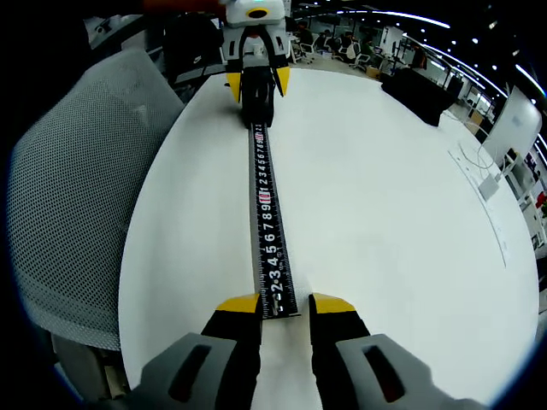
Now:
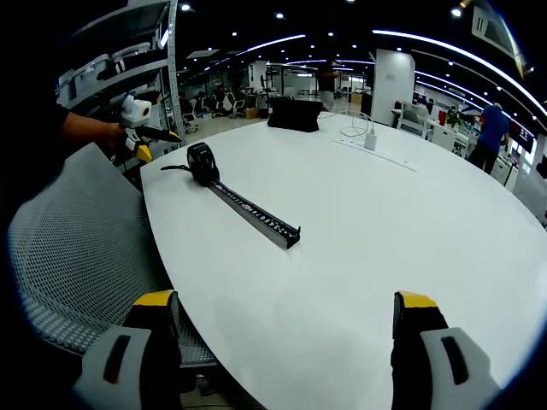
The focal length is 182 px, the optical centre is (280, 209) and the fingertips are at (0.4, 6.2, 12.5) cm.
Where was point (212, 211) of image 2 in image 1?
[230, 160]
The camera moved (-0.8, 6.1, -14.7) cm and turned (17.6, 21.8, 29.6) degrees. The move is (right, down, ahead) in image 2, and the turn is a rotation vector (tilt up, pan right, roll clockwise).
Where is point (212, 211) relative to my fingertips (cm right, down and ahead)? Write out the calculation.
Same point in image 1: (230, 160)
Lens distortion: small
With the camera's turn undone = (230, 160) rotated by (-17.6, -21.8, -29.6) degrees = (139, 269)
Parallax in x = 139 − 212 = -73 px
Pixels from centre = 139 − 280 = -141 px
Depth = (focal length × move right − pixels from centre × move ahead) ÷ parallax = (182 × (-0.8) − (-141) × (-14.7)) ÷ (-73) = (-145.6 − 2072.7) ÷ (-73) = -2218.3 ÷ (-73) = 30.4 cm
Right of the camera ≈ -11.9 cm
Down from the camera ≈ 0.3 cm
From the fingertips = (right, down, depth) − fingertips = (-11.9, 0.3, 30.4) − (0.4, 6.2, 12.5) = (-12.3, -5.9, 17.9) cm
If I closed now, would that point be between the fingertips? no
